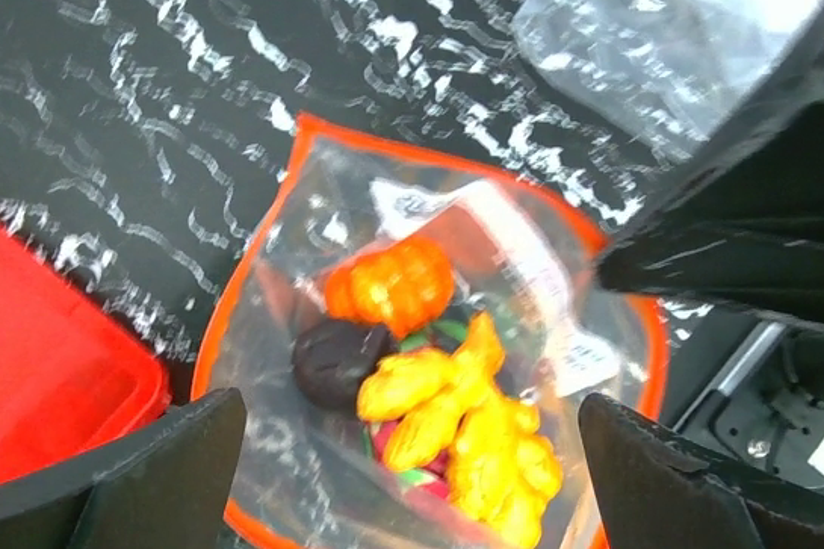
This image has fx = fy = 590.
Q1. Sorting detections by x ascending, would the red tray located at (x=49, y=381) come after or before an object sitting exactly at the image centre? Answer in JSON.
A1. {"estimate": "before"}

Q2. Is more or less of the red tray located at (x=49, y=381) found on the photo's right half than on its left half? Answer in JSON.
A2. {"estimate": "less"}

